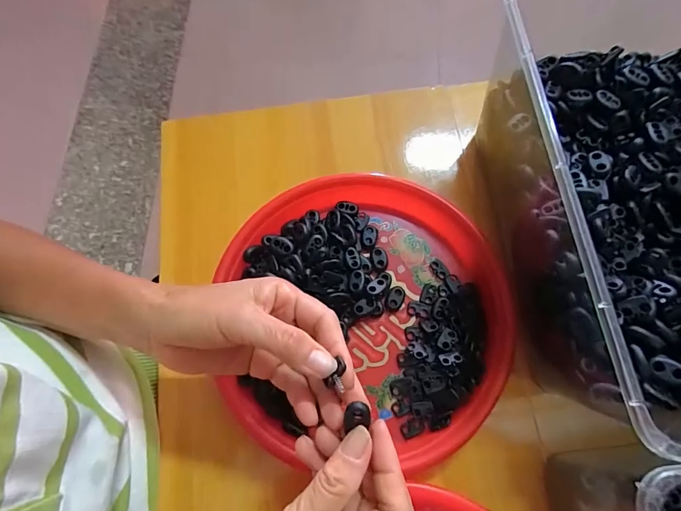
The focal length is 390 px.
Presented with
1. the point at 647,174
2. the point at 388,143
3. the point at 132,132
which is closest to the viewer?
the point at 647,174

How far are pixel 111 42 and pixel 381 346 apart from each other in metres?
1.224

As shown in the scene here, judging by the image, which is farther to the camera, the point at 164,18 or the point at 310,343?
the point at 164,18

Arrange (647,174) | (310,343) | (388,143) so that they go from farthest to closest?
1. (388,143)
2. (647,174)
3. (310,343)

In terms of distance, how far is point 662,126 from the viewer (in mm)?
293

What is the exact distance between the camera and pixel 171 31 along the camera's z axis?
1.141m

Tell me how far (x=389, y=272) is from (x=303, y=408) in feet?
0.489

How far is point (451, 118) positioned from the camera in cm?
44.3

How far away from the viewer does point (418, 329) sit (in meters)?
0.326

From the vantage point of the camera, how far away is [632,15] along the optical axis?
0.312m

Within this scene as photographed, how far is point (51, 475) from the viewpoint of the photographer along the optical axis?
0.718 ft

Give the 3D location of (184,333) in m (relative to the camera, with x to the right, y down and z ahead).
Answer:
(-0.093, 0.047, 0.231)

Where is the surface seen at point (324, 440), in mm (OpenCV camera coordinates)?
(-9, 106, 223)

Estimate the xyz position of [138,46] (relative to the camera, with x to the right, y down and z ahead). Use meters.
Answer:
(-0.567, -0.586, 1.087)

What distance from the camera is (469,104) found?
0.429m

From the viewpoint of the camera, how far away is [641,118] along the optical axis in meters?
0.298

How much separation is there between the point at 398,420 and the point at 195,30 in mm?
1582

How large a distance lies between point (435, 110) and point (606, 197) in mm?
214

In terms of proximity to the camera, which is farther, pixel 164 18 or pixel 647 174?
pixel 164 18

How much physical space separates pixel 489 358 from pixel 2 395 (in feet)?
1.018

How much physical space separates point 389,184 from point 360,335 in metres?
0.134

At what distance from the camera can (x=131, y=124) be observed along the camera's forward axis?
102.1 centimetres
